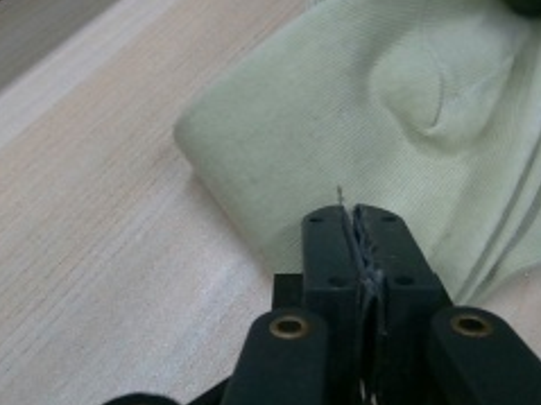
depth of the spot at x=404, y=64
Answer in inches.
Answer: ~4.3in
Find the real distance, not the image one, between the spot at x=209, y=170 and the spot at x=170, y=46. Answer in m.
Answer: ~0.068m
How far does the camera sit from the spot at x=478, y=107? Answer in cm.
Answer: ~11.2cm
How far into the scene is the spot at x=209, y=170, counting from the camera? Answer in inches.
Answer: ~4.1in
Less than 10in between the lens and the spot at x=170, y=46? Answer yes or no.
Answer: Yes
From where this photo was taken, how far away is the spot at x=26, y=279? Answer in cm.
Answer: ~12.1cm
